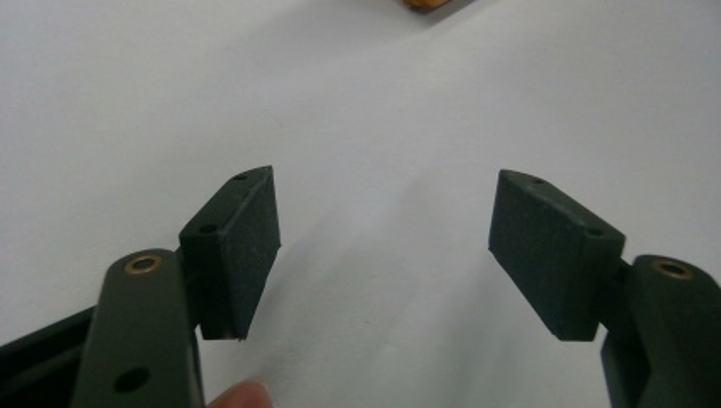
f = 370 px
* **point (325, 269) depth:** 0.12 m
* **depth to point (444, 386):** 0.11 m
* **point (448, 344) range from camera:** 0.12 m
* **point (278, 245) distance from lens:** 0.11 m
